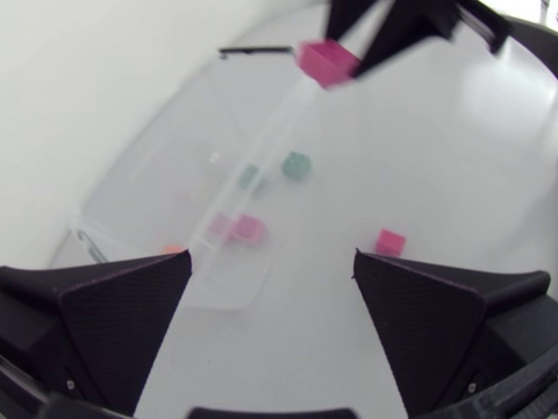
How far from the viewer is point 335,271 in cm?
30.6

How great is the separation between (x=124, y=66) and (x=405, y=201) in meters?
0.62

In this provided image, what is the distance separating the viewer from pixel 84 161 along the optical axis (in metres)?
0.47

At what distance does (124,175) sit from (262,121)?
13.99 inches

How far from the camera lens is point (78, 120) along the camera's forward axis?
0.42 meters

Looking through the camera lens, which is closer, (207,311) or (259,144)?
(259,144)

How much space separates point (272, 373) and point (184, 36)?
0.73m

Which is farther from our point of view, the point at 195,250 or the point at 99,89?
the point at 99,89

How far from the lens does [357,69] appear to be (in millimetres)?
150

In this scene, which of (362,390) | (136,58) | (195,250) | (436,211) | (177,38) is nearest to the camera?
(195,250)

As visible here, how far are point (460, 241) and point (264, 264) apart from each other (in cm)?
25.6

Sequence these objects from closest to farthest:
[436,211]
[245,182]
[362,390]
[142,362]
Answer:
1. [142,362]
2. [245,182]
3. [362,390]
4. [436,211]

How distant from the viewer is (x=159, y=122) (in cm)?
56.7

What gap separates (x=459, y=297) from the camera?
47 mm

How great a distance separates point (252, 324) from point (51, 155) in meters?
0.52

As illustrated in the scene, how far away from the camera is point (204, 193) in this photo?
1.372 ft

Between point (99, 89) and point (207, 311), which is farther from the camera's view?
point (99, 89)

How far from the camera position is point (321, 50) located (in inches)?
5.94

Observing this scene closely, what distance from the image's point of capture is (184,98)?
58.8 centimetres

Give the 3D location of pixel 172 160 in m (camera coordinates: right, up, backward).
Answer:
(-0.209, 0.095, -0.482)

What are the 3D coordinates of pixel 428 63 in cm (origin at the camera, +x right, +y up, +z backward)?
(32.1, 30.1, -43.0)

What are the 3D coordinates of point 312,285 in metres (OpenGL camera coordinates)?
(0.040, -0.092, -0.306)

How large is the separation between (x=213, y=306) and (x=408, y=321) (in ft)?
0.99
